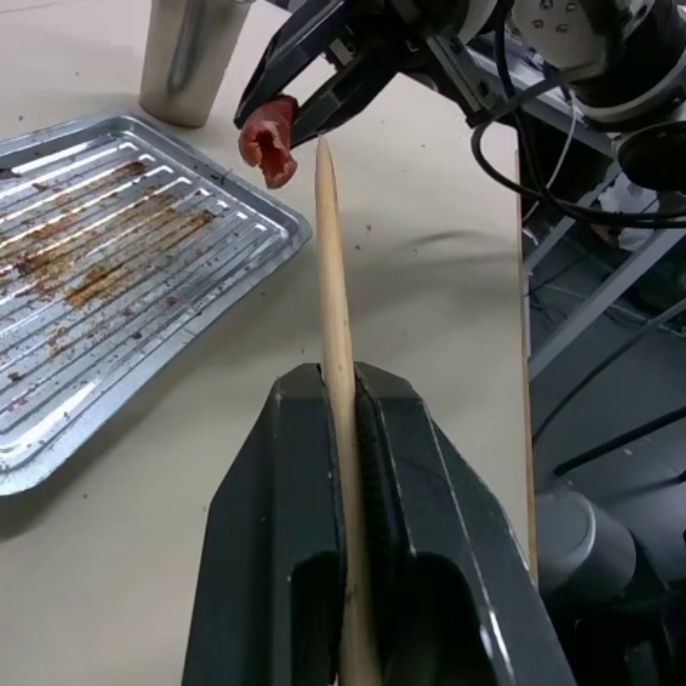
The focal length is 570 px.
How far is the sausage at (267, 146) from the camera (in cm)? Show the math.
Real size ~ 2.9 cm
Edges: (267, 186), (269, 100)
Apparent size = sqrt((269 - 267)**2 + (186 - 100)**2) = 86 px
Distance from the camera = focal length * real size / apparent size = 570 * 2.9 / 86 = 19.2 cm
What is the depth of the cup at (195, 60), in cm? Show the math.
Real size ~ 5.2 cm
Edges: (144, 54), (228, 65)
Apparent size = sqrt((228 - 144)**2 + (65 - 54)**2) = 85 px
Distance from the camera = focal length * real size / apparent size = 570 * 5.2 / 85 = 34.9 cm
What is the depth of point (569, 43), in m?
0.266
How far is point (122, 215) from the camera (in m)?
0.280
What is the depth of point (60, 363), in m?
0.208
